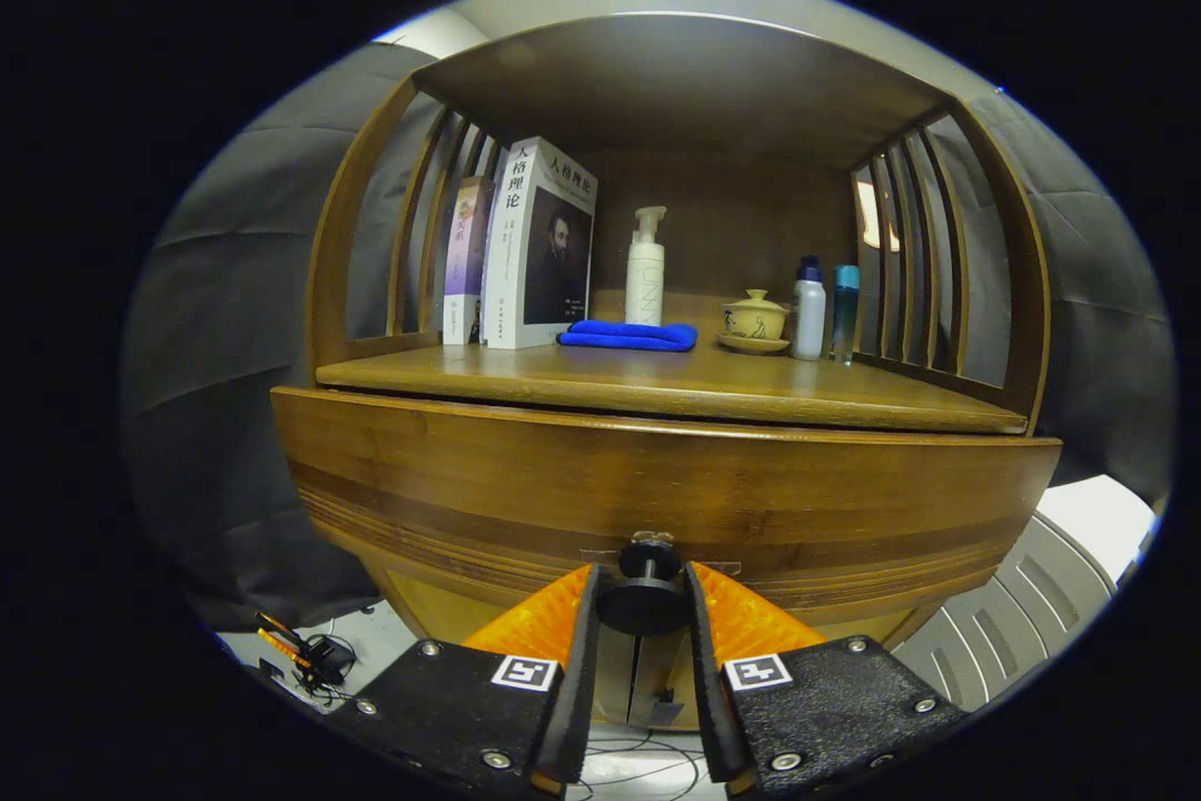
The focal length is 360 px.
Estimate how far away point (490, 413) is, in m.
0.148
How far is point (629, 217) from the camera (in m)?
0.468
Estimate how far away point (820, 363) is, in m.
0.361
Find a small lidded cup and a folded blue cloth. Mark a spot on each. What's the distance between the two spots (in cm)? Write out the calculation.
Small lidded cup: pixel (753, 319), depth: about 37.3 cm
Folded blue cloth: pixel (629, 335), depth: about 36.6 cm
Offset across the image: about 13.6 cm
Depth offset = 37.3 - 36.6 = 0.7 cm
Straight-line distance = sqrt(offset across the image^2 + depth offset^2) = sqrt(13.6^2 + 0.7^2) = 13.6 cm
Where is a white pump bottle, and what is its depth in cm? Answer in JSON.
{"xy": [645, 270], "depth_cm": 38.6}
